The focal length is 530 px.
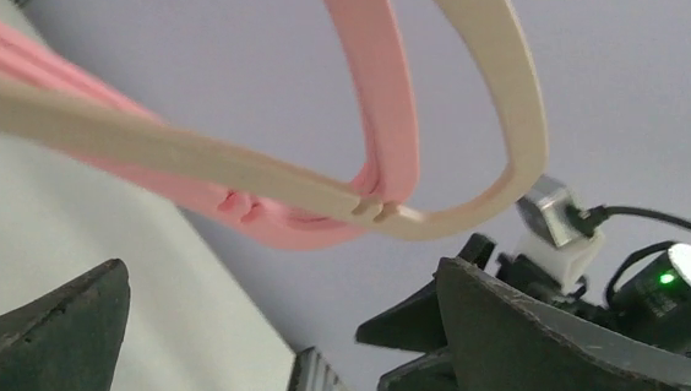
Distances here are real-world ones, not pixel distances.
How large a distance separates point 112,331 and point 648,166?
0.790 m

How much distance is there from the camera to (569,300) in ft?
1.192

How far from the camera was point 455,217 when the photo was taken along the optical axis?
25.9 cm

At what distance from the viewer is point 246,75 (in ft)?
2.397

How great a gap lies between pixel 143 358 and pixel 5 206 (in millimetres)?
221

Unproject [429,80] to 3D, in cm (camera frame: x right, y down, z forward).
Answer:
(10.9, -15.3, 72.2)

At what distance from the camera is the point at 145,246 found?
0.656 m

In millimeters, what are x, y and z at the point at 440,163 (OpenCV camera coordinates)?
(132, -45, 771)

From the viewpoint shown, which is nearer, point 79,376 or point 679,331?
point 79,376

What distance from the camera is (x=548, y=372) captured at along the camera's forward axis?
90mm

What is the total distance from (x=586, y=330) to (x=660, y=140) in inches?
29.64

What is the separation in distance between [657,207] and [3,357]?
2.819 feet

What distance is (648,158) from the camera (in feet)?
2.478

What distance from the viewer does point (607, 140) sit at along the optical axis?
2.451 feet

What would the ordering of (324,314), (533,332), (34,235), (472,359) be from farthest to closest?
(324,314), (34,235), (472,359), (533,332)

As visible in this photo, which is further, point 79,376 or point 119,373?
point 119,373

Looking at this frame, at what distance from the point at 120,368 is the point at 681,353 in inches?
19.44

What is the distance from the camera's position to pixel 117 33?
71.4cm

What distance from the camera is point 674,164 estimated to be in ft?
2.483

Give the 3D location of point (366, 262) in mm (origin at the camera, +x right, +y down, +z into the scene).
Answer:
(31, 108, 852)

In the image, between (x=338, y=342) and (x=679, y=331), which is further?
(x=338, y=342)

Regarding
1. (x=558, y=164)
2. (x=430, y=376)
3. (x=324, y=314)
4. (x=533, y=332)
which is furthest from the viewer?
(x=324, y=314)
